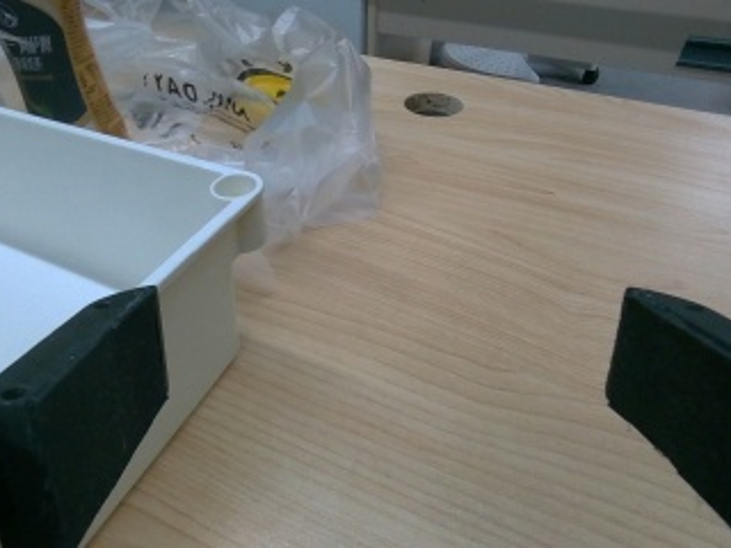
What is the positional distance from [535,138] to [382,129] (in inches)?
4.59

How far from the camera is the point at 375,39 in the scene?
148.8cm

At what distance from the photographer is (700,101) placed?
189.6 cm

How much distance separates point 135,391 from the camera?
8.3 centimetres

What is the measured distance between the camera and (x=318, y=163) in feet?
0.854

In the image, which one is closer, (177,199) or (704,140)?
(177,199)

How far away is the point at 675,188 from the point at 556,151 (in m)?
0.080

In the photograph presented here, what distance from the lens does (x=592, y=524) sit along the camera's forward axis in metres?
0.175

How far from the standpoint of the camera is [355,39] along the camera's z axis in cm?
149.5

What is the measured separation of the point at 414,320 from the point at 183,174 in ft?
0.406

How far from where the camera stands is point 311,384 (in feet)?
0.698

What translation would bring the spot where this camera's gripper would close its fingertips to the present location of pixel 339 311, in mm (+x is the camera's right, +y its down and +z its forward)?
(-17, 12, 132)

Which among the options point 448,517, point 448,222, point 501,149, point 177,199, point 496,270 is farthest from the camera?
point 501,149

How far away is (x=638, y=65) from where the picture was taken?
4.154ft

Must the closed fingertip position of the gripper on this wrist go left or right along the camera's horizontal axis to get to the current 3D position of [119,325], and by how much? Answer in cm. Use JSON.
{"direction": "left", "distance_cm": 4.3}

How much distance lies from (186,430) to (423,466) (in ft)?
0.309

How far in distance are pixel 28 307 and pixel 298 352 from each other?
139 mm

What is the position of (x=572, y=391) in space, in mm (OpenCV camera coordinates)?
(88, 50, 215)

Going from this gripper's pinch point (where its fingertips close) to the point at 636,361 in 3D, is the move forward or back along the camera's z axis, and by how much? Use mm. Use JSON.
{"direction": "back", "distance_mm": 22}

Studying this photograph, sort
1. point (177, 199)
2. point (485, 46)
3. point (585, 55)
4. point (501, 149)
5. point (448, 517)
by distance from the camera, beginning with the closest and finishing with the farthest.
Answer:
point (448, 517) < point (177, 199) < point (501, 149) < point (585, 55) < point (485, 46)

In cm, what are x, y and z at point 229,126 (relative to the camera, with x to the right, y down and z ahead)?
(-10.4, -11.2, 37.3)

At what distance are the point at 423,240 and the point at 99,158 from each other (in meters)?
0.170

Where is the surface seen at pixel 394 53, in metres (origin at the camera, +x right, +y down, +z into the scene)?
(0.093, -0.736, 1.658)

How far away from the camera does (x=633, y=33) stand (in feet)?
4.027

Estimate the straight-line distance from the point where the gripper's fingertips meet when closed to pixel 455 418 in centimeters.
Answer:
11.0

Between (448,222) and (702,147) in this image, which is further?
(702,147)
